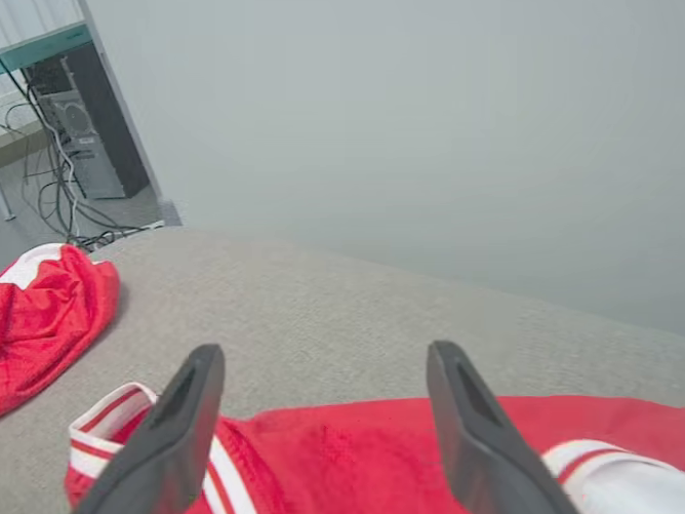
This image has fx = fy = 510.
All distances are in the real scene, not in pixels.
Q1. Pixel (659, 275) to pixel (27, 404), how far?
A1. 23.9 inches

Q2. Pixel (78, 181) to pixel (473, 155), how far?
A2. 51.8 inches

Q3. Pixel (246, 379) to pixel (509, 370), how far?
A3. 6.5 inches

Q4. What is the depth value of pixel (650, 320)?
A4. 22.6 inches

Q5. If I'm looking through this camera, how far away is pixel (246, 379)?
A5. 12.8 inches

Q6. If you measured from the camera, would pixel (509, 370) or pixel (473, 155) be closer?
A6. Pixel (509, 370)

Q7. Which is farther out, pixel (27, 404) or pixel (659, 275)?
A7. Pixel (659, 275)

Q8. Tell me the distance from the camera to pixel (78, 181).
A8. 59.4 inches

